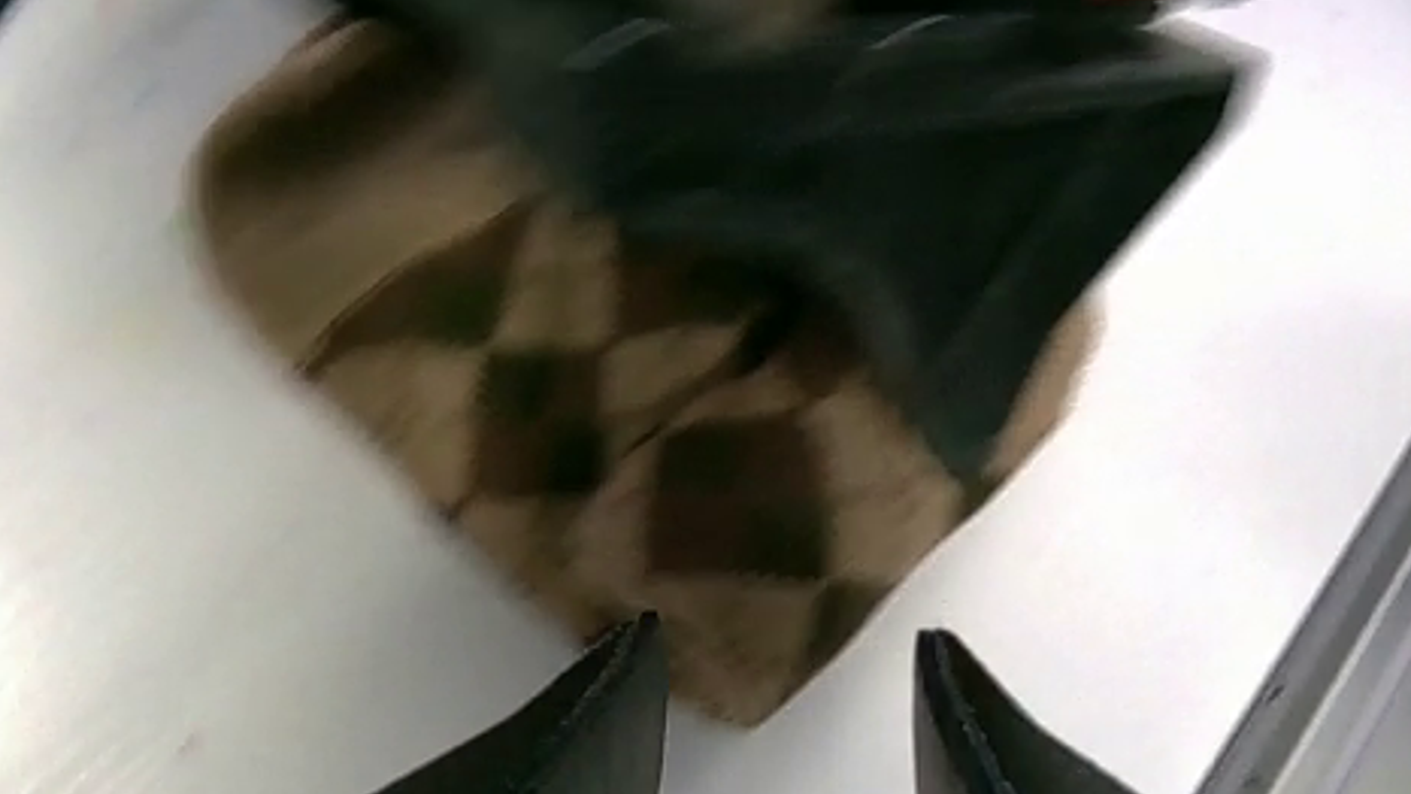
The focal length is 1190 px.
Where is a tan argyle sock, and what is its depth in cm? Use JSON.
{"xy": [652, 434], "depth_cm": 19.5}
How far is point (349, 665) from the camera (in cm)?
18.7
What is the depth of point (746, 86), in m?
0.10
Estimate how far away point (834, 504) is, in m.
0.18
